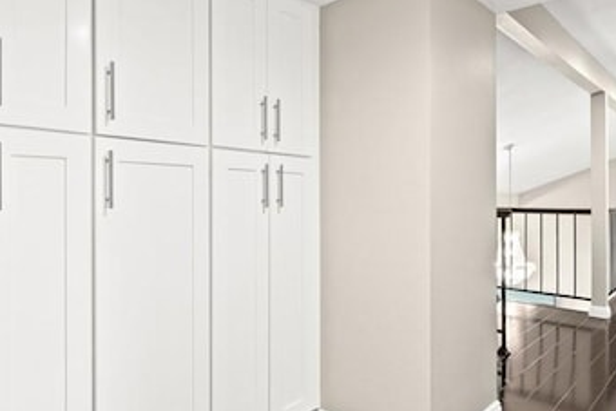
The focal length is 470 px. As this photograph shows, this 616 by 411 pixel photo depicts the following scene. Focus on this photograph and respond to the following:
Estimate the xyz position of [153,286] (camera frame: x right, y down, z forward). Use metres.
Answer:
(-0.60, 0.31, 1.77)

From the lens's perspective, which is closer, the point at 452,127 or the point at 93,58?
the point at 93,58

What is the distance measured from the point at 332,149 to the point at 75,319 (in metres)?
1.46

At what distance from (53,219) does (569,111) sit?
19.2 ft

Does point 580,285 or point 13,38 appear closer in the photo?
point 13,38

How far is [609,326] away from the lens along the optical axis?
14.3 ft

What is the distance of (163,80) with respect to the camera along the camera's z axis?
1.78m

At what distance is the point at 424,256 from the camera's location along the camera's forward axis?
6.86ft

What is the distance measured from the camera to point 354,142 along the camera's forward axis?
7.74 ft

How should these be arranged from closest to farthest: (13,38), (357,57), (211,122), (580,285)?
(13,38)
(211,122)
(357,57)
(580,285)

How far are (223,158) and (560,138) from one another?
243 inches

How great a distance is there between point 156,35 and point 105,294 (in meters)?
0.99

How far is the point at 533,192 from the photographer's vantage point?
9.39 metres

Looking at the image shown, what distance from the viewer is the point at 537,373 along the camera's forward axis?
128 inches

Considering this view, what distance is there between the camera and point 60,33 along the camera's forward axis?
1490mm

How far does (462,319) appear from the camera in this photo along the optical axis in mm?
2333

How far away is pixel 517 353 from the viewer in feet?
11.9

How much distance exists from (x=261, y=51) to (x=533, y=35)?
1.97 m

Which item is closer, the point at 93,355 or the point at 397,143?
the point at 93,355

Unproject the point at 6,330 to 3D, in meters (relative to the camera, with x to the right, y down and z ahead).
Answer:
(-0.92, 0.38, 1.39)

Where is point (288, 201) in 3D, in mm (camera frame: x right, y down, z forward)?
(-102, -21, 2346)

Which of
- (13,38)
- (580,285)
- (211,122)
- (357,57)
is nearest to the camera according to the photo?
(13,38)

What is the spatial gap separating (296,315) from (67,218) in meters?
1.25
